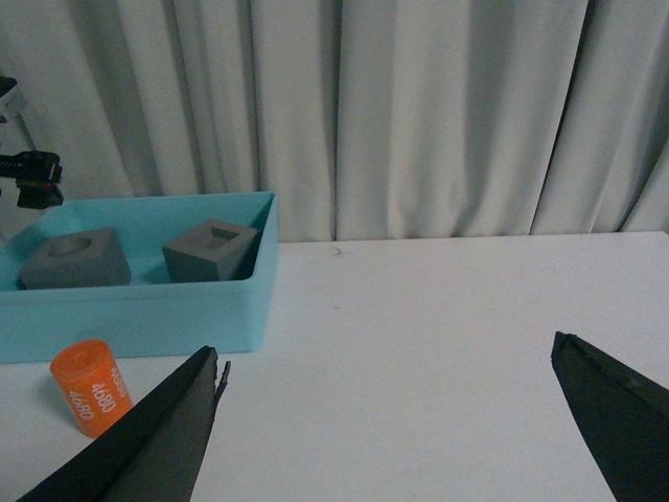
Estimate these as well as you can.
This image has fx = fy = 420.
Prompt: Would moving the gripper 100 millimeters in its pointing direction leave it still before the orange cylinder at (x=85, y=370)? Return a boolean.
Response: true

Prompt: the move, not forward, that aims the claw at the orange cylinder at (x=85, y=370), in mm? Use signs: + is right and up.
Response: -219, -187

